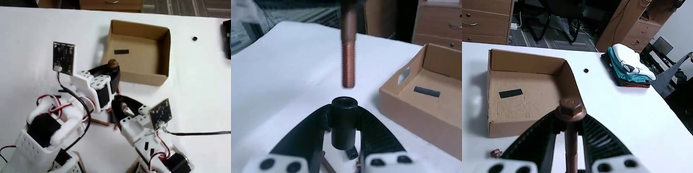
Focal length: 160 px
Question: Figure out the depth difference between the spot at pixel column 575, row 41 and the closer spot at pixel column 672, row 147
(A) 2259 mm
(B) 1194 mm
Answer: (A)

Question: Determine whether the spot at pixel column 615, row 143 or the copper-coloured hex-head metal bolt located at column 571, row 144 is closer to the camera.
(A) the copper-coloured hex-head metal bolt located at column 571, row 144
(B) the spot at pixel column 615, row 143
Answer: (B)

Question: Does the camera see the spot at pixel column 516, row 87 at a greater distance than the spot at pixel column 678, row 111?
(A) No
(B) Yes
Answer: (A)

